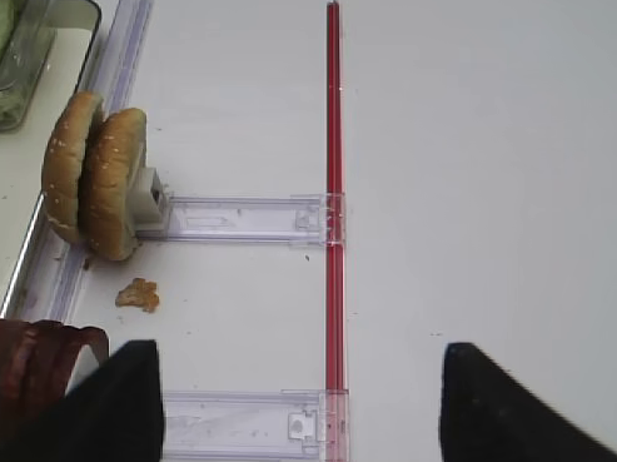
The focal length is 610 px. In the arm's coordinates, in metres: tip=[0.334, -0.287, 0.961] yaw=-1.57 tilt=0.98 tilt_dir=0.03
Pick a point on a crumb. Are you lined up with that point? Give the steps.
Crumb: pixel (139, 294)
Spot straight below the gripper: below the image
Error right in the image ~ -0.107 m
Error up in the image ~ 0.132 m
Image right, in the arm's axes = (cos(yaw), sin(yaw)) = (cos(-1.57), sin(-1.57)) = (0.001, -1.000)
Image up, in the arm's axes = (-sin(yaw), cos(yaw)) = (1.000, 0.001)
Move = error right * image right + error up * image up = -0.107 * (0.001, -1.000) + 0.132 * (1.000, 0.001) = (0.132, 0.107) m
Target = tip + move = (0.334, -0.287) + (0.132, 0.107) = (0.466, -0.180) m
Distance to move = sqrt(0.132**2 + 0.107**2) = 0.170 m
Lined up (within 0.02 m)? 0.170 >= 0.02, so no
